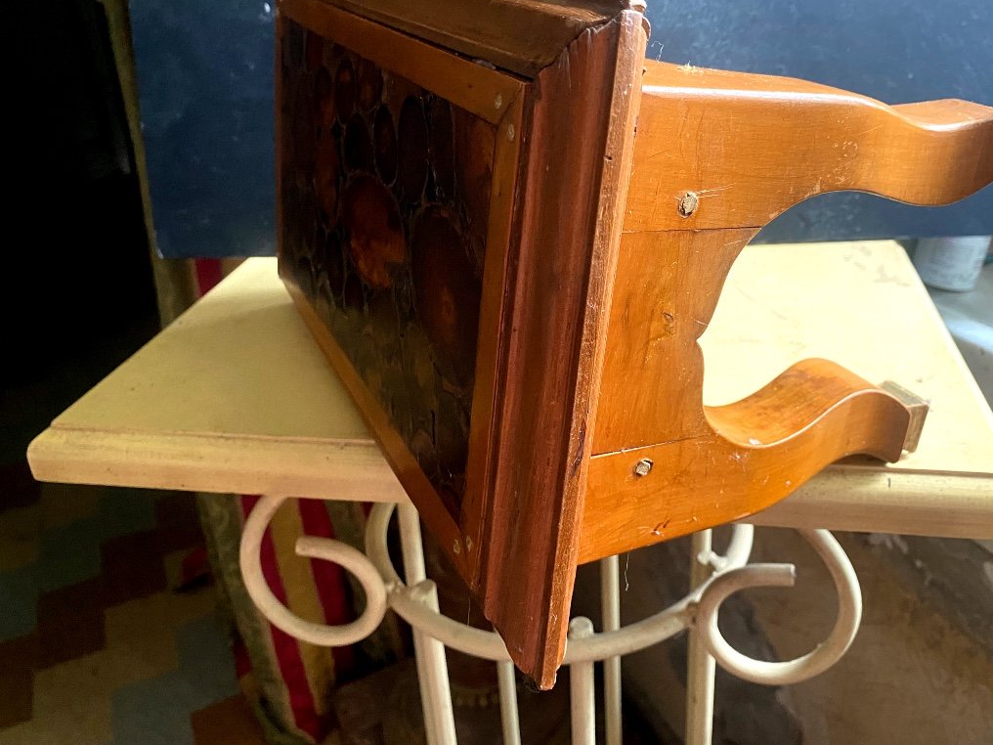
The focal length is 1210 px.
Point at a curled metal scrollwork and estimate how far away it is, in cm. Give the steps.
Position in the image: (579, 647)
Opposite edges: (240, 568), (855, 624)
Apparent size = √((855 - 240)² + (624 - 568)²) = 618 px
Physical size ≈ 28.5 cm
Depth = focal length · physical size / apparent size = 1210 · 28.5 / 618 = 55.8 cm
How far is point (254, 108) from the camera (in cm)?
69.1
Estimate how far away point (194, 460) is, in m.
0.50
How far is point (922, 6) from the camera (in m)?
0.72
